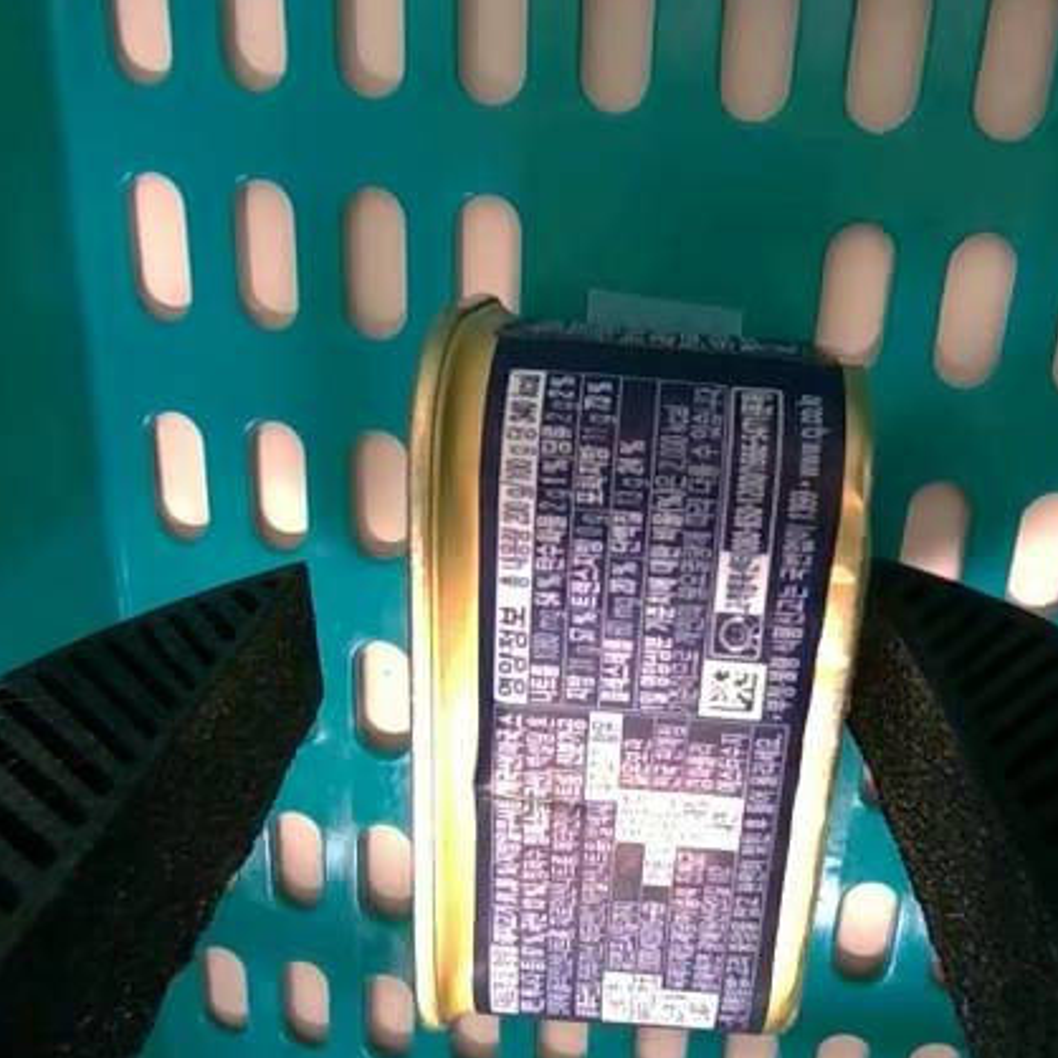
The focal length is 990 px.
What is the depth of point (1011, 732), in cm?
9.9
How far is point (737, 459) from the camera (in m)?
0.110
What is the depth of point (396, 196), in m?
0.155
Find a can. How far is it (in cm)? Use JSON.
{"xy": [654, 702], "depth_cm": 11.8}
